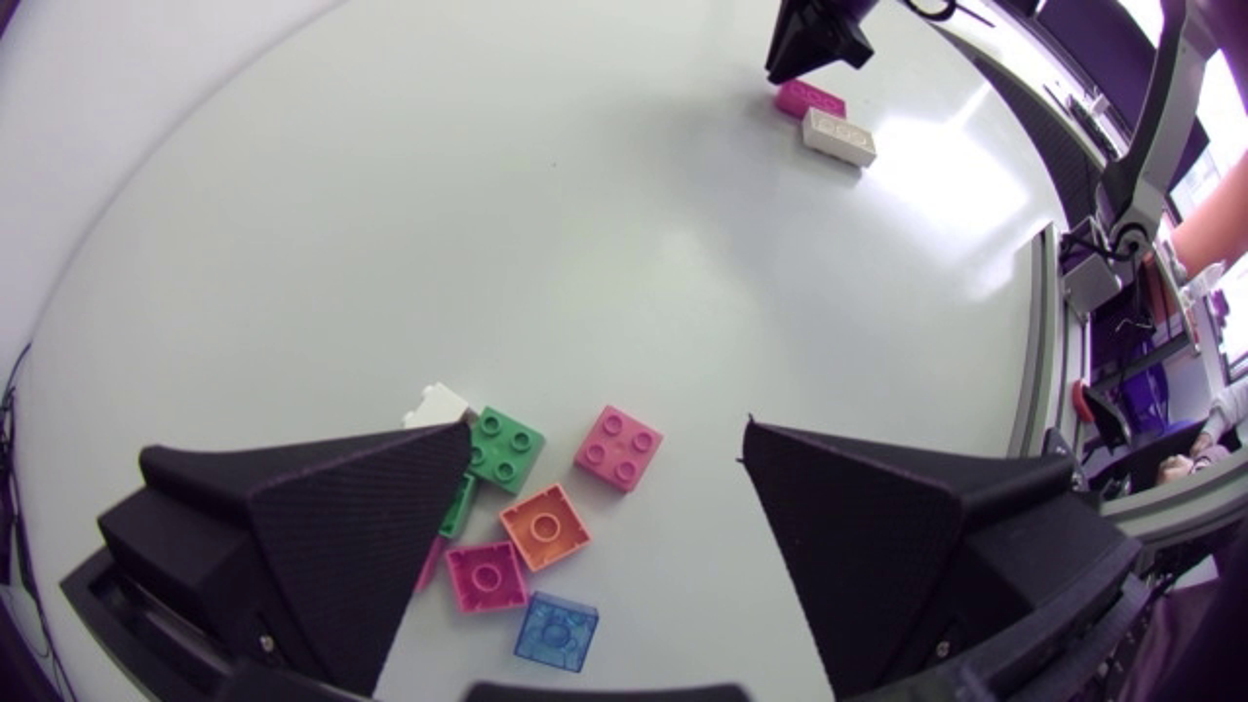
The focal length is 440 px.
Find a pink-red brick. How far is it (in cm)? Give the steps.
Position in the image: (619, 447)
Edge pixels: (600, 478), (635, 419)
Size in the image = √((635 - 600)² + (478 - 419)²) = 69 px
True size ≈ 3.2 cm
Depth = focal length · true size / size in the image = 440 · 3.2 / 69 = 20.4 cm
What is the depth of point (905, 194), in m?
0.314
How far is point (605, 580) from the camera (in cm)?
19.0
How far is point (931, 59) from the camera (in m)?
0.463
